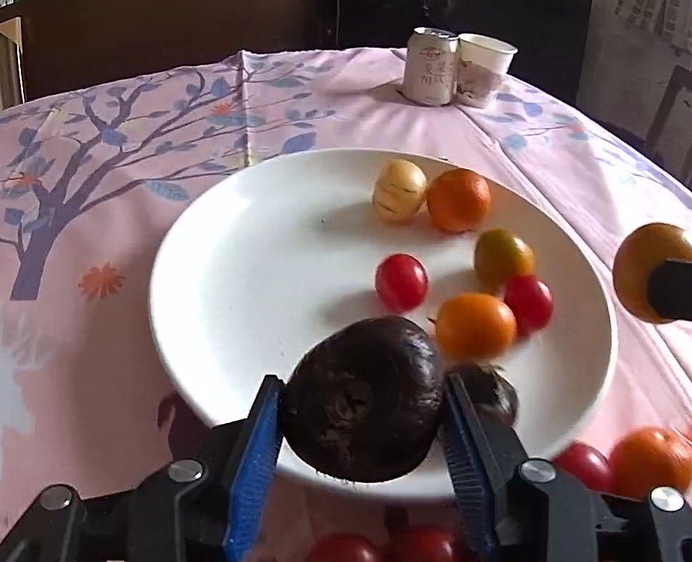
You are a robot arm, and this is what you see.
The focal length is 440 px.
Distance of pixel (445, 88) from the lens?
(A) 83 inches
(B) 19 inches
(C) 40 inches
B
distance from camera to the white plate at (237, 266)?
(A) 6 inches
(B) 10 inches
B
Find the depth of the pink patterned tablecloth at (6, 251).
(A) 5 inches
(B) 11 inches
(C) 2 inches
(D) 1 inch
B
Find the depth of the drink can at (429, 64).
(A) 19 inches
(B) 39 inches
A
